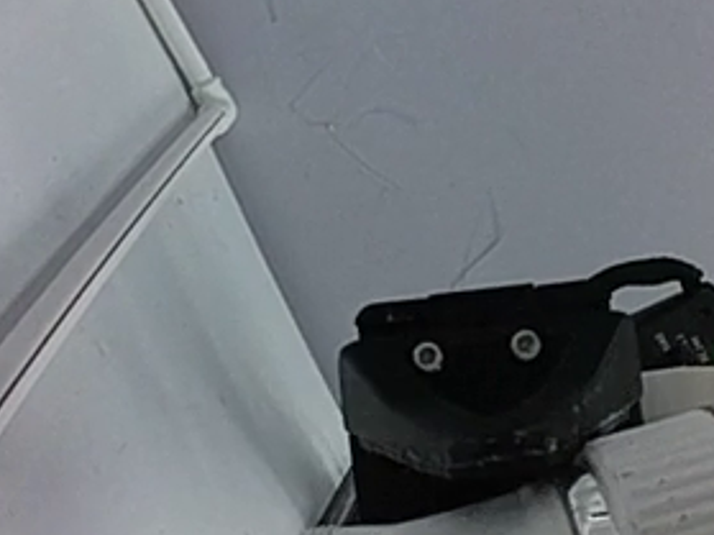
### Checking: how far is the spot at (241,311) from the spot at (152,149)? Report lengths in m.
Looks like 0.158 m.

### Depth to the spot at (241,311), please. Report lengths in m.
I'd say 0.755 m.

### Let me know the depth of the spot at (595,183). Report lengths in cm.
Estimated at 83.0 cm.

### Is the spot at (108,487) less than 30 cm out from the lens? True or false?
false

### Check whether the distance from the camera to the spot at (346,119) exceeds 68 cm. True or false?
true

